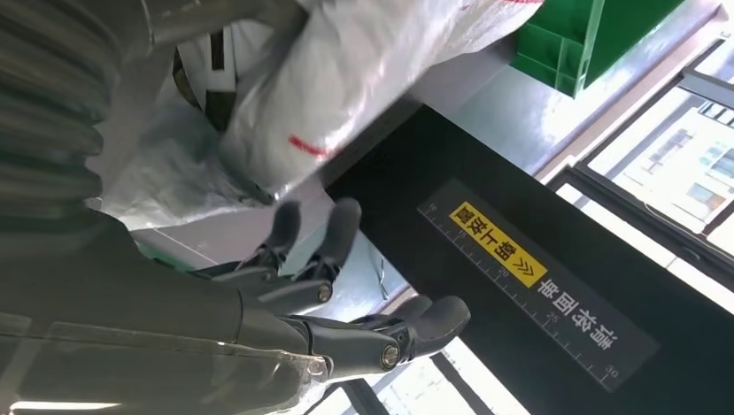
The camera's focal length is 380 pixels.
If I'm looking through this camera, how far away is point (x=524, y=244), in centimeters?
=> About 33.6 centimeters
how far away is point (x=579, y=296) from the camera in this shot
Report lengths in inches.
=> About 12.0 inches
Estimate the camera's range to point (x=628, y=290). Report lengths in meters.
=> About 0.291 meters
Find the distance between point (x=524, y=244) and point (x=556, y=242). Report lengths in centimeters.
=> About 2.6 centimeters
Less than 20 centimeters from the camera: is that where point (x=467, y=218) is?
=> No
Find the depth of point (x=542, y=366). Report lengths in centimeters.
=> About 29.5 centimeters
